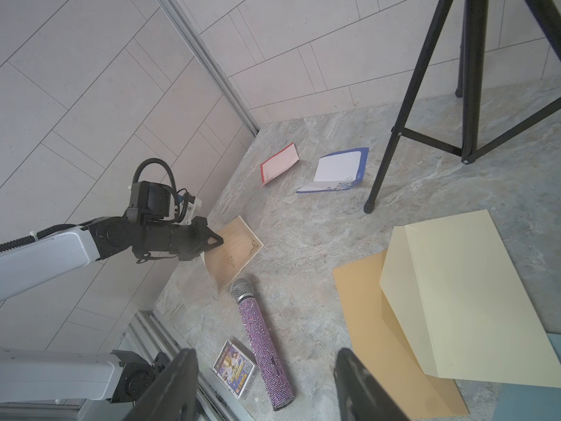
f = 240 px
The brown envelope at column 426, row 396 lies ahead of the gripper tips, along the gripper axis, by 5 in.
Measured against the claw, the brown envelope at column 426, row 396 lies right.
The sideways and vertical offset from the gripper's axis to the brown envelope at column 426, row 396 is 8 in to the right and 9 in down.
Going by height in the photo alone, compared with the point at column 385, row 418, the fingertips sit higher.
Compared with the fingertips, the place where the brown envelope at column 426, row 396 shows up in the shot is lower.
